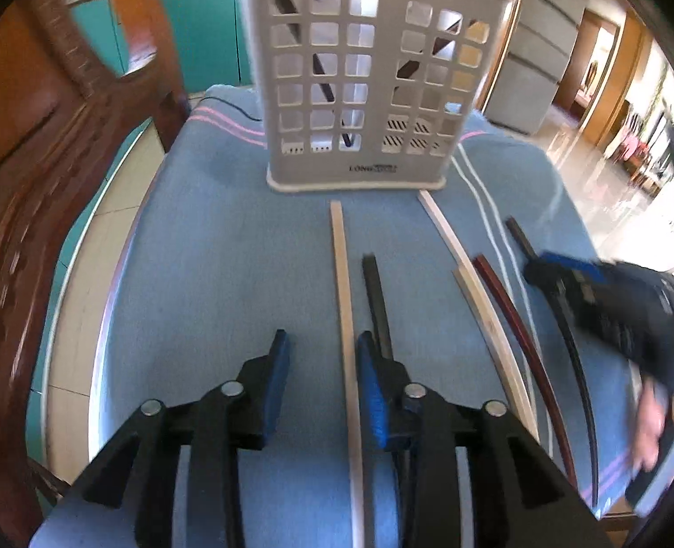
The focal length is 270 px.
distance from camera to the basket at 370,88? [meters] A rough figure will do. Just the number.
0.12
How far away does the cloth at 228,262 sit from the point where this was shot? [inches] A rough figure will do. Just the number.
6
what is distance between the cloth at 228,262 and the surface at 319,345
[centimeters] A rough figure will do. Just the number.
7
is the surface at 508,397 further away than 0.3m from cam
no
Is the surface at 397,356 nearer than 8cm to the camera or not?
no
